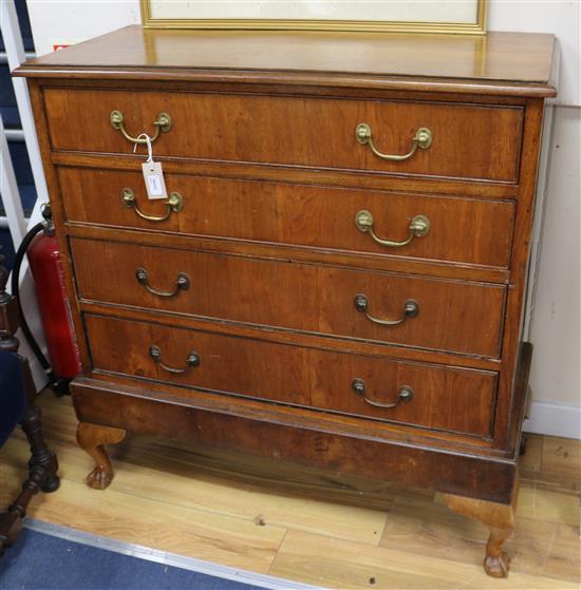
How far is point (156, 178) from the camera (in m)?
1.572
